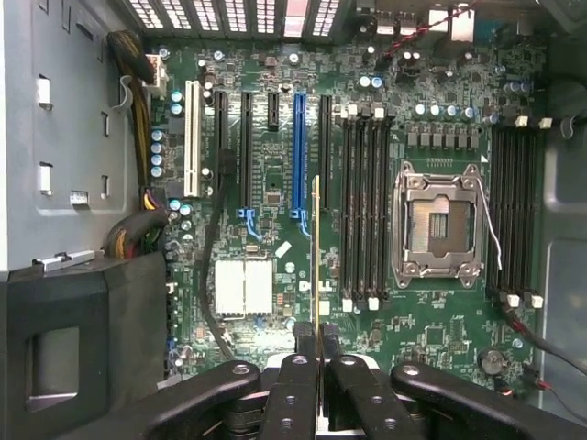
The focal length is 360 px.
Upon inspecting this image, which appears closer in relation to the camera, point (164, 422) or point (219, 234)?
point (164, 422)

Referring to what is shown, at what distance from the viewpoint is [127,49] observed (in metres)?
0.211

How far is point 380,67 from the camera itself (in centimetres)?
28.4

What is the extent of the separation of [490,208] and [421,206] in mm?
59

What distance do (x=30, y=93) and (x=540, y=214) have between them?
358 millimetres

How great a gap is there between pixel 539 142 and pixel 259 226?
245 mm

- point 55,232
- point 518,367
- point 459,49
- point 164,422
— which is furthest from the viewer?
point 518,367

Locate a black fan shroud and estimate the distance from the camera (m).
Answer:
[83,340], 0.159 m

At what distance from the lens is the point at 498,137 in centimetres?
29.3

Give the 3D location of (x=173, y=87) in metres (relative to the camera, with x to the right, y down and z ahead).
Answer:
(-0.092, -0.106, 0.278)

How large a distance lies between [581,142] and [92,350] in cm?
35.0

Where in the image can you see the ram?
(316, 248)

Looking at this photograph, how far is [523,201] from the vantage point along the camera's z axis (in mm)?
298

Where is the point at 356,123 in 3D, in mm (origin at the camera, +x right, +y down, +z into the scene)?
(50, -80, 284)

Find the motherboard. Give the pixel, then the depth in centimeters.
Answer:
[276,175], 28.6 centimeters

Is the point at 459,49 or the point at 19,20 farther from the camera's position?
the point at 459,49

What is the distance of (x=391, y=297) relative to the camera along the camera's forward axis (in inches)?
11.66

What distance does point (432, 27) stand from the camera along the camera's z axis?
0.858 ft

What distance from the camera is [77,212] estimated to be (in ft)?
0.616

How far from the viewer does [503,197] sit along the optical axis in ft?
0.968

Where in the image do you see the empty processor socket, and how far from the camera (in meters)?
[439, 225], 0.295 meters
